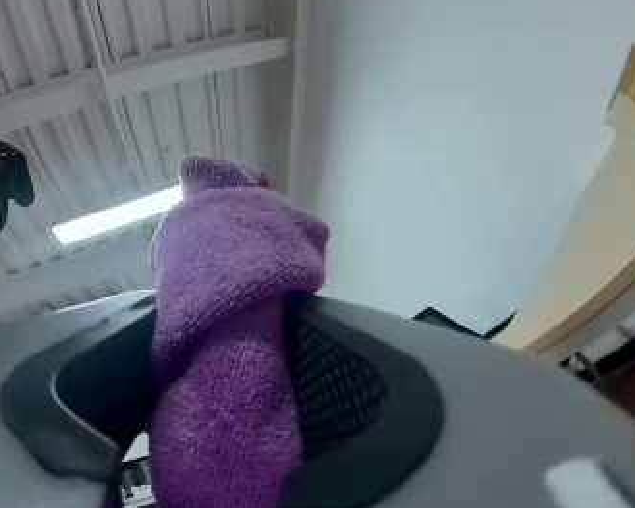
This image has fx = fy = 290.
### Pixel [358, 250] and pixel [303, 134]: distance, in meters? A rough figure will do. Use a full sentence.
The real-world distance between pixel [358, 250] and pixel [303, 134] is approximately 1.1 m.

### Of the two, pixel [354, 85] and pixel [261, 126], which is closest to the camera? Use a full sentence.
When pixel [354, 85] and pixel [261, 126] are compared by distance to the camera, the closer is pixel [354, 85].

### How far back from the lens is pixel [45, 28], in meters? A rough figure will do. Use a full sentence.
By my estimate, pixel [45, 28] is 0.8 m from the camera.

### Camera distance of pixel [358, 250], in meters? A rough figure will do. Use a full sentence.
From the viewpoint of this photo, pixel [358, 250] is 2.6 m away.

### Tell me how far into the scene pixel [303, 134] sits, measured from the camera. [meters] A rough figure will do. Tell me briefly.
The depth at pixel [303, 134] is 2.3 m.

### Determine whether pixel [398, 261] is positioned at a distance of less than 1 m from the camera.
no

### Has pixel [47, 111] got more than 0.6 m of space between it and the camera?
yes

